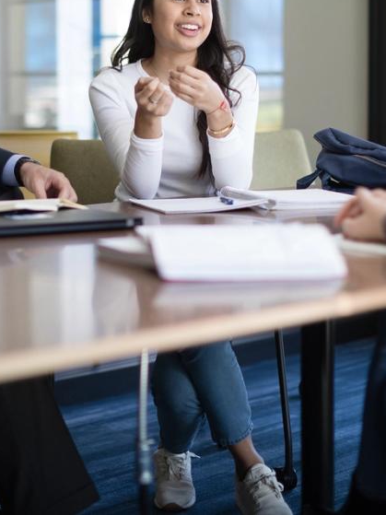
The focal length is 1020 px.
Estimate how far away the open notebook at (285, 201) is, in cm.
195.8
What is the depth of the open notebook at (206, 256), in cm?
118.9
